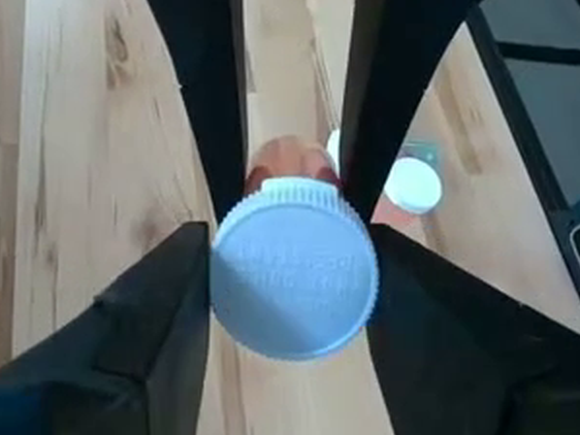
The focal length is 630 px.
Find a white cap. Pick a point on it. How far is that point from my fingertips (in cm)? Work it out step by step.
Where the fingertips would meet: pixel (297, 255), depth ≈ 11.0 cm
White cap: pixel (293, 268), depth ≈ 9.2 cm
Ahead = object depth - fingertip depth = 9.2 - 11.0 = -1.8 cm
Right of the fingertips ≈ -0.2 cm
Down from the fingertips ≈ -0.1 cm
Distance = √(ahead² + right² + down²) = √((-1.8)² + (-0.2)² + (-0.1)²) = 1.8 cm
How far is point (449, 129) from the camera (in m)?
0.407
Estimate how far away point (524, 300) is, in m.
0.356
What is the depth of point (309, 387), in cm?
29.2
